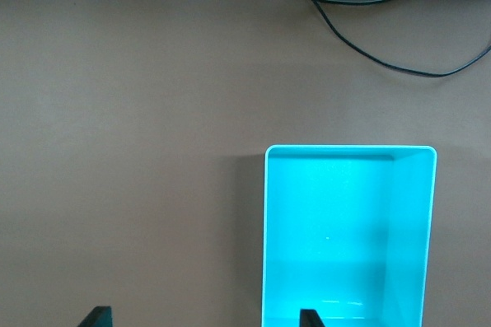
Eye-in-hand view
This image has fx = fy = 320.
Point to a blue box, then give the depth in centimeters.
325,238, 56.1 cm
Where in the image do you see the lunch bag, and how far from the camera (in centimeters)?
no lunch bag in this image
